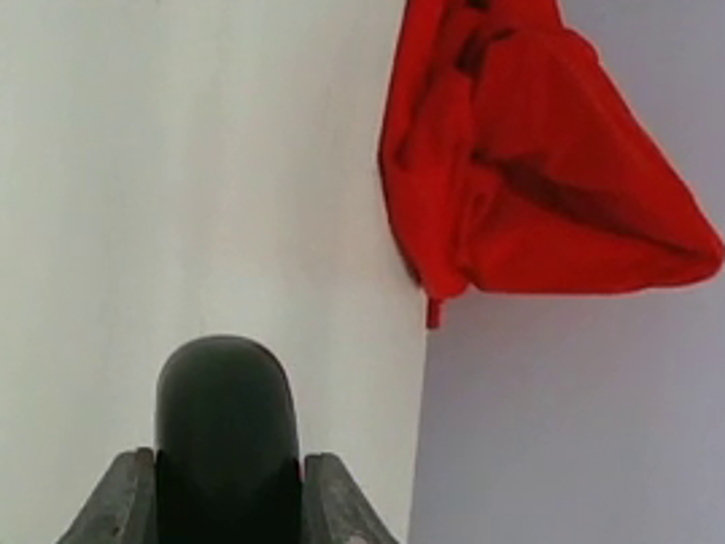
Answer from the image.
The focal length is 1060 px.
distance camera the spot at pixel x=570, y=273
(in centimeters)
Roughly 63.3 cm.
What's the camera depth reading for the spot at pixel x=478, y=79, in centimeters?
Roughly 61.1 cm.
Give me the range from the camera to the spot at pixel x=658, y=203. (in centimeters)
Roughly 59.7 cm.
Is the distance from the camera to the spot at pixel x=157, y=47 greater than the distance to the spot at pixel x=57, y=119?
Yes.
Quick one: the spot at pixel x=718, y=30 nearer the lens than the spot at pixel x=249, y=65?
No.
